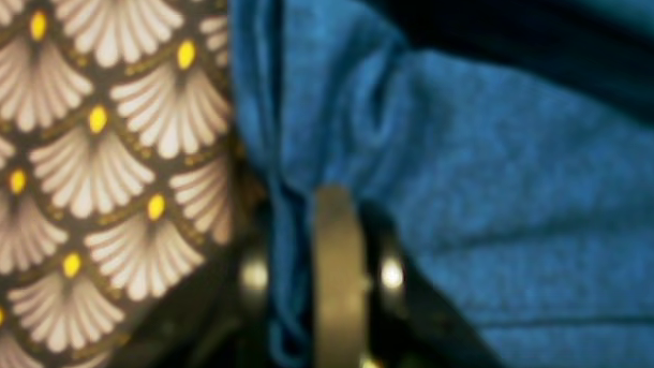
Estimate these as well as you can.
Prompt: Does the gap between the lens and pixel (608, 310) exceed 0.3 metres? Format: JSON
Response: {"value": false}

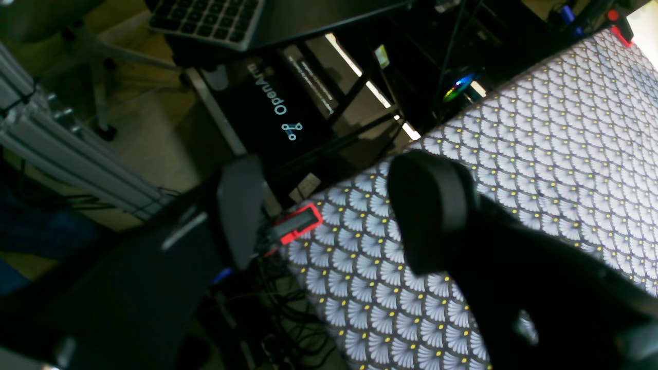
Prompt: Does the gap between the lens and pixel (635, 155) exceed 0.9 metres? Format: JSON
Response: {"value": false}

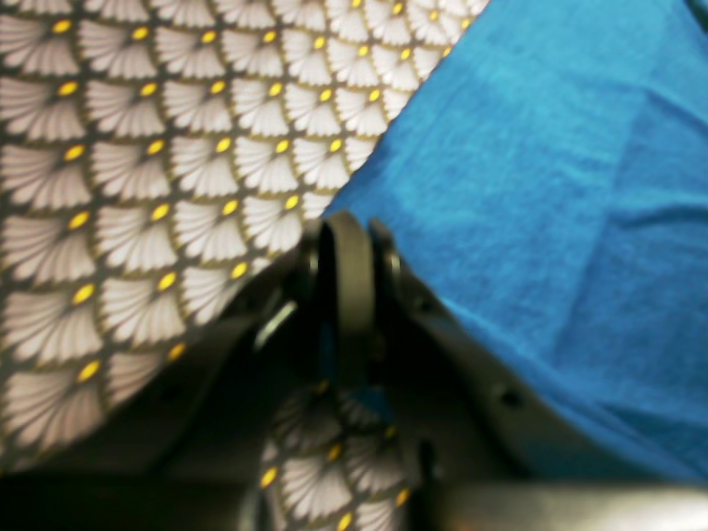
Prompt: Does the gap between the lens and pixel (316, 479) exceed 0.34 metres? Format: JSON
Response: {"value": false}

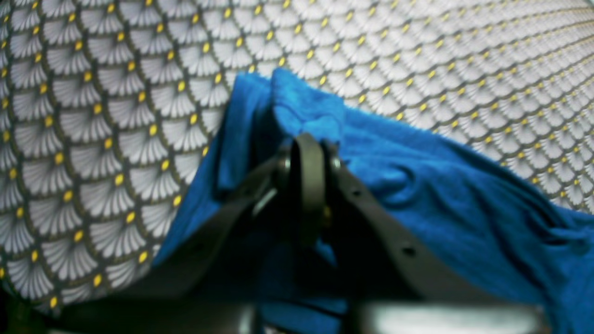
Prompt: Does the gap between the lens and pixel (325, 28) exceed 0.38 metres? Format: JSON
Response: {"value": false}

